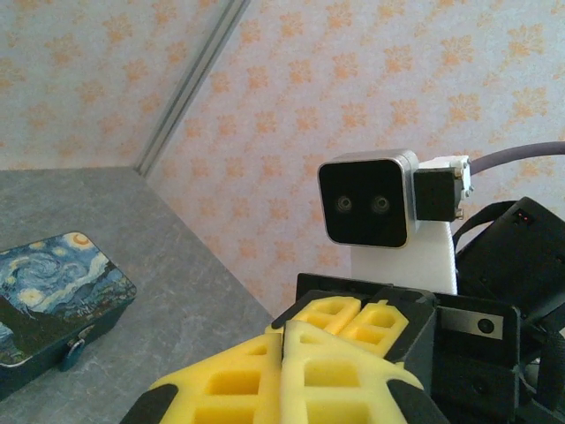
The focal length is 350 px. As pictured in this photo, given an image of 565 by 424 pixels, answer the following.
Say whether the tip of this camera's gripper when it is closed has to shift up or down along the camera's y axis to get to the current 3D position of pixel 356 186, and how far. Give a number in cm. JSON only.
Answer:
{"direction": "up", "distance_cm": 4.6}

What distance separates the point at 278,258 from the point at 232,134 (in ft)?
0.962

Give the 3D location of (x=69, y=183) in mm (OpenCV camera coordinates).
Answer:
(-397, -56, 655)

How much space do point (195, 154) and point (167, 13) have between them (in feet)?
0.971

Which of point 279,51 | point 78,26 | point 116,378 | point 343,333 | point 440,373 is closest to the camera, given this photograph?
point 343,333

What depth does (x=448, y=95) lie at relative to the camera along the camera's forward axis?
0.591 meters

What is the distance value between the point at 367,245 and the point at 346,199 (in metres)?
0.023

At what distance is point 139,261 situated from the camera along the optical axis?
2.015 ft

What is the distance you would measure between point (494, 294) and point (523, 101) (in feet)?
1.658

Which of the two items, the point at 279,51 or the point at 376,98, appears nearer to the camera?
the point at 376,98

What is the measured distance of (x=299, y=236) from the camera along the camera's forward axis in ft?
2.433

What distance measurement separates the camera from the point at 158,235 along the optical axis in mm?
699

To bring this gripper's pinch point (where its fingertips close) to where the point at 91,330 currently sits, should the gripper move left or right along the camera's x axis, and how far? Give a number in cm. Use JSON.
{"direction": "left", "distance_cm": 22.5}

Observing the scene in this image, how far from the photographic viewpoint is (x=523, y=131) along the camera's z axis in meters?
0.556

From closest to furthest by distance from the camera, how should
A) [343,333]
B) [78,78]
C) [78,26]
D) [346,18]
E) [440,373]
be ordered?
[343,333]
[440,373]
[78,26]
[78,78]
[346,18]

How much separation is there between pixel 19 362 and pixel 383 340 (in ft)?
1.174

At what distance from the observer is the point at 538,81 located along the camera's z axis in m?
0.538

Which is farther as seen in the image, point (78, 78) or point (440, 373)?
point (78, 78)

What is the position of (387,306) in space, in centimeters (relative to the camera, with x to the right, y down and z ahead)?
(4.3, 3.7, 13.6)

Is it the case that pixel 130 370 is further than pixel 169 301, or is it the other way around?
pixel 169 301

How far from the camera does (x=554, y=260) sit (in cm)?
17.6

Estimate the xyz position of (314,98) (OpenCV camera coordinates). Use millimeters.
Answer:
(72, -226, 687)

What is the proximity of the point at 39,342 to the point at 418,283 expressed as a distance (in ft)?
1.204

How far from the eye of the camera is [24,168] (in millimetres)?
615

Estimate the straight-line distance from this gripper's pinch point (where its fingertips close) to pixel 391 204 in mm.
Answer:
83

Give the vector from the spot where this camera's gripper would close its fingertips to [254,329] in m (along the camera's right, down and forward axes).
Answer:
(-0.046, 0.188, 0.568)

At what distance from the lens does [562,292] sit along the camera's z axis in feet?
0.581
